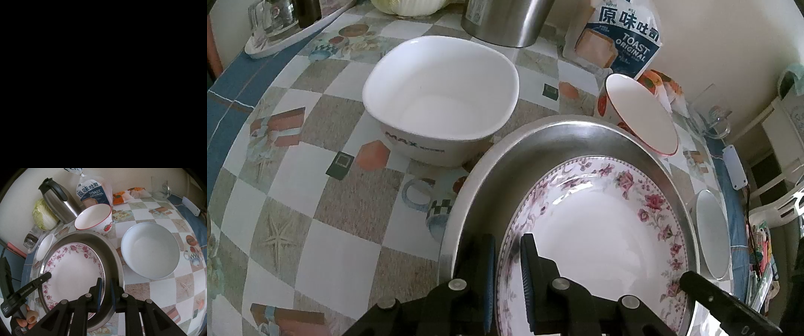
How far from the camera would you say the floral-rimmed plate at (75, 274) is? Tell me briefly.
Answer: Looking through the camera, the floral-rimmed plate at (75, 274) is about 6.8 in away.
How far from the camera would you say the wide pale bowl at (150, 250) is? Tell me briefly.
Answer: Looking through the camera, the wide pale bowl at (150, 250) is about 5.8 in away.
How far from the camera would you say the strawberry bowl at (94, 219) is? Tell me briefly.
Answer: Looking through the camera, the strawberry bowl at (94, 219) is about 10.1 in away.
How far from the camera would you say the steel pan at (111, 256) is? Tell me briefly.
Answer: Looking through the camera, the steel pan at (111, 256) is about 5.4 in away.
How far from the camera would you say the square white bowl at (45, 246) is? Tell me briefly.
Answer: Looking through the camera, the square white bowl at (45, 246) is about 10.7 in away.
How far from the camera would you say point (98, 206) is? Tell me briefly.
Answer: Looking through the camera, point (98, 206) is about 8.3 in away.
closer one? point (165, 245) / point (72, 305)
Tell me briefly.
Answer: Looking at point (165, 245) and point (72, 305), the camera sits closer to point (72, 305).
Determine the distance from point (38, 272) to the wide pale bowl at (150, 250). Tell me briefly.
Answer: From point (38, 272) to the wide pale bowl at (150, 250) it is 18.1 in.
